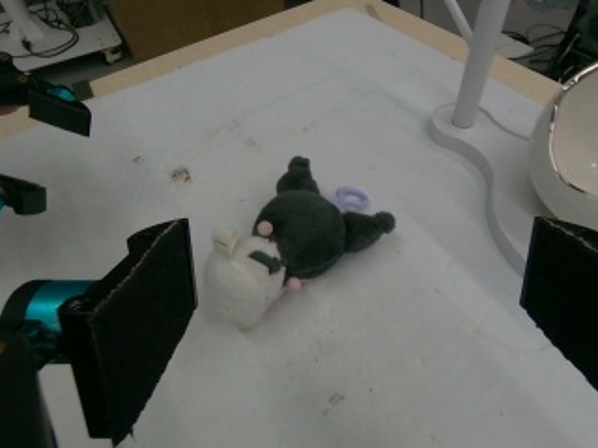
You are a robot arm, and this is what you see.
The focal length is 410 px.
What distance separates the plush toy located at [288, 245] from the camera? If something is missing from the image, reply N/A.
About 25.4 centimetres
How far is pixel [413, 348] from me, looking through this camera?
About 24.8 centimetres
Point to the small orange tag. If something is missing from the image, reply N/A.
N/A
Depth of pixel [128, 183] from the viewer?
About 37.1 centimetres
